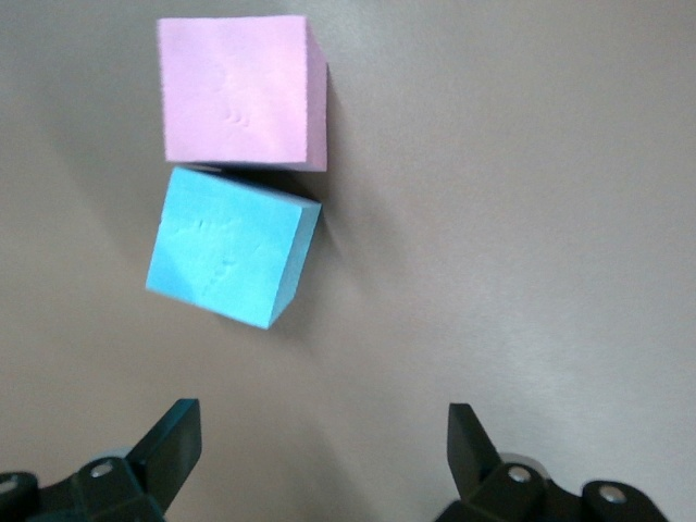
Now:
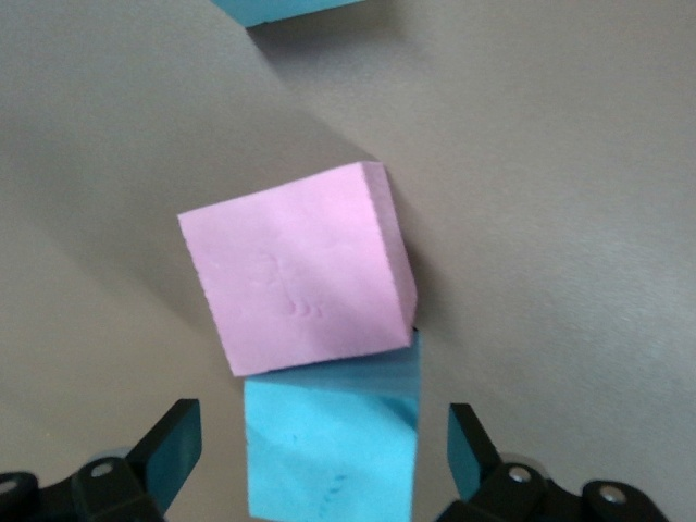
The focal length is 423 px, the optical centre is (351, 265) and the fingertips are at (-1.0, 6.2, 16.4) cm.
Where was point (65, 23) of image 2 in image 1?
out of view
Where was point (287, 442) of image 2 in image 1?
[195, 225]
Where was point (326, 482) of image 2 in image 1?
[217, 266]
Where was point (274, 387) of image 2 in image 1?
[196, 177]
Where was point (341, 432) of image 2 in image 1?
[240, 225]
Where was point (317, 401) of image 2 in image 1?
[227, 197]
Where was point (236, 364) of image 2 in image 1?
[171, 150]
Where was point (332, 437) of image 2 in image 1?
[233, 228]
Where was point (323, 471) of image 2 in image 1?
[218, 256]
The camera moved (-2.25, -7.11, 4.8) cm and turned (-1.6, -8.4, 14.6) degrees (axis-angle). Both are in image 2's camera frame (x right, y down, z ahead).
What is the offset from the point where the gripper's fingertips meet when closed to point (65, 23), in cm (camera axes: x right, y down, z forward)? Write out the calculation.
In image 1: out of view, so can't triangulate
Depth ≈ 18.9 cm
Right of the camera = (x − centre x) × depth / focal length = (65 − 351) × 18.9 / 423 = -12.8 cm
Down from the camera = (y − centre y) × depth / focal length = (23 − 265) × 18.9 / 423 = -10.8 cm
From the fingertips = (right, down, depth) − fingertips = (-12.8, -10.8, 18.9) − (-1.0, 6.2, 16.4) = (-11.8, -17.0, 2.5) cm
Between the fingers? no
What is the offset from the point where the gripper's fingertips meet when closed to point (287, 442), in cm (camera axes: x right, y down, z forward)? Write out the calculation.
In image 1: (195, 225)
Lens distortion: small
Without the rotation = (195, 225) rotated by (1.6, 8.4, -14.6) degrees = (255, 246)
Disparity in y = 246 − 442 = -196 px
Pixels from centre = 246 − 265 = -19 px
Depth = (focal length × move down − pixels from centre × move ahead) / disparity = (423 × (-7.11) − (-19) × 4.8) / (-196) = (-3007.53 − (-91.2)) / (-196) = -2916.33 / (-196) = 14.9 cm
Right of the camera = (x − centre x) × depth / focal length = (287 − 351) × 14.9 / 423 = -2.3 cm
Down from the camera = (y − centre y) × depth / focal length = (442 − 265) × 14.9 / 423 = 6.2 cm
From the fingertips = (right, down, depth) − fingertips = (-2.3, 6.2, 14.9) − (-1.0, 6.2, 16.4) = (-1.3, 0.0, -1.5) cm
Between the fingers? yes
